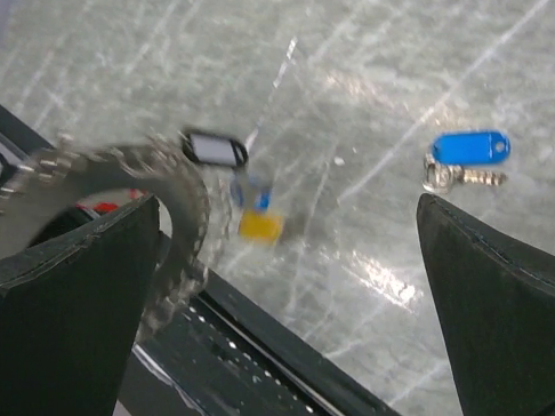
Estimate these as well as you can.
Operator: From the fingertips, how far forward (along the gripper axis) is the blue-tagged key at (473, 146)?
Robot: The blue-tagged key at (473, 146) is 10.9 centimeters ahead.
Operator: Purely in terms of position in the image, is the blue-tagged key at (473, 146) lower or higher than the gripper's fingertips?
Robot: In the image, the blue-tagged key at (473, 146) appears higher than the gripper's fingertips.
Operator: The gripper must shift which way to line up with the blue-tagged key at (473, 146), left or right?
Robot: Right, no doubt.
